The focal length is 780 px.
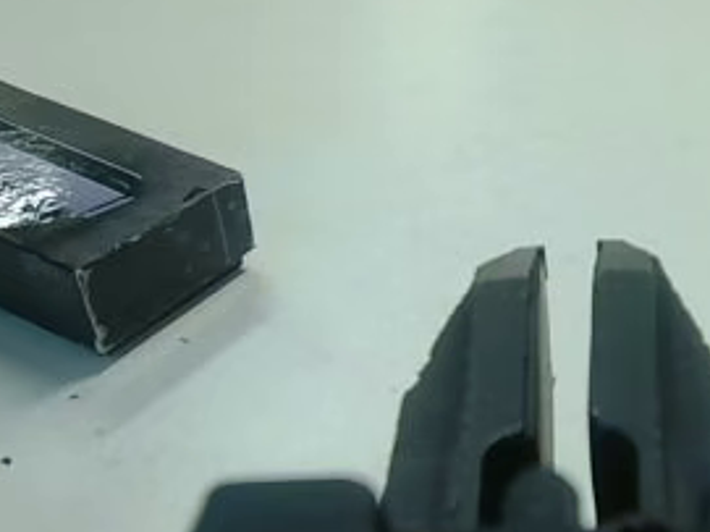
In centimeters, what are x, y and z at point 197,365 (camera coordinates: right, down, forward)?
(-3.8, 2.5, 21.4)

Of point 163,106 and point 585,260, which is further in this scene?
point 163,106

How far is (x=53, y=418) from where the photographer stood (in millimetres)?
202

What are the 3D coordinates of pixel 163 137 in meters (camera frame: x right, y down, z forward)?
(-0.067, -0.047, 0.318)

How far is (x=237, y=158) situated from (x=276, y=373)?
0.116 m

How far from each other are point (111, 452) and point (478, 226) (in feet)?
0.416

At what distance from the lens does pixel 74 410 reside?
0.204 m

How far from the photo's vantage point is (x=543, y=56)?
378 mm

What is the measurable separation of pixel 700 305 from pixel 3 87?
0.731ft

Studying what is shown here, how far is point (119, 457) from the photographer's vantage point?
19.0 cm

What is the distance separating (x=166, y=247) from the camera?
0.728ft

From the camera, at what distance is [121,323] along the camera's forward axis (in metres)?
0.217

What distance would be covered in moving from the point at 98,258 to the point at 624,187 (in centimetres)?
17.3

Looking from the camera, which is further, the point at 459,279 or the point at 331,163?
the point at 331,163

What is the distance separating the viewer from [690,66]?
367 mm

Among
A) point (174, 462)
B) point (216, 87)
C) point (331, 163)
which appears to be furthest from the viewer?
point (216, 87)

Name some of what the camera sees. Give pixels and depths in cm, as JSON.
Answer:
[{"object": "box", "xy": [17, 200], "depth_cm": 22.7}]

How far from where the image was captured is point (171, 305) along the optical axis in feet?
0.746
